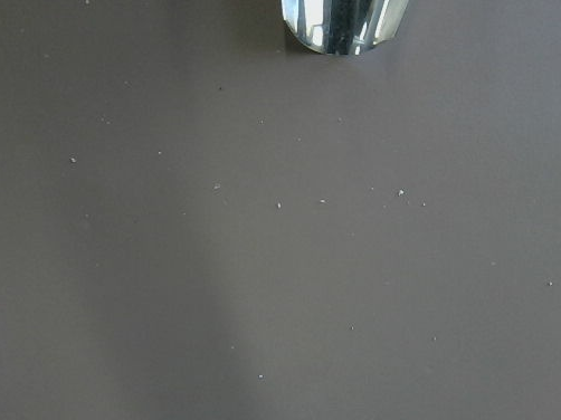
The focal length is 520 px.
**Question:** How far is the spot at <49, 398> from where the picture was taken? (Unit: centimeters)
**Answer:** 36.2

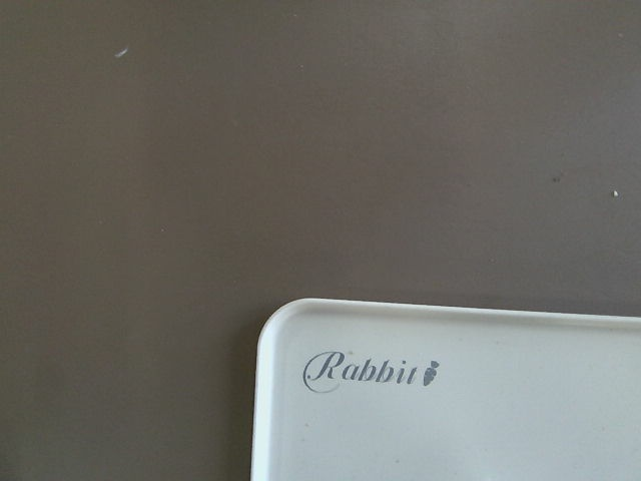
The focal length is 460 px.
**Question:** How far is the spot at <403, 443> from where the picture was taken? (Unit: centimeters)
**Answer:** 30.0

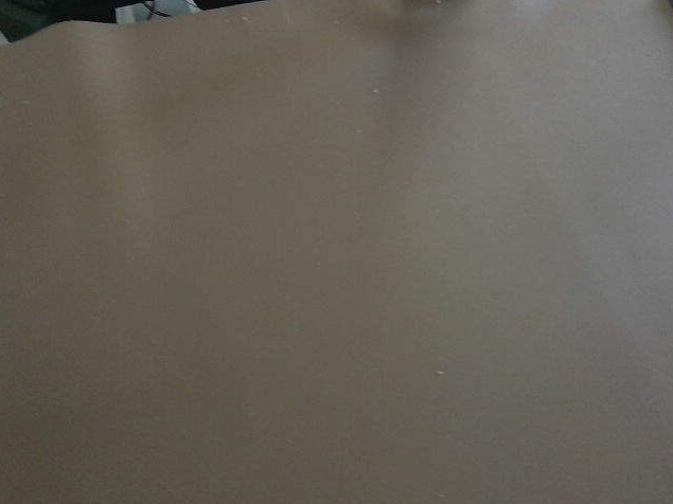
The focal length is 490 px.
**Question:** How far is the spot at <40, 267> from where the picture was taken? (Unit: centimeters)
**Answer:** 34.5

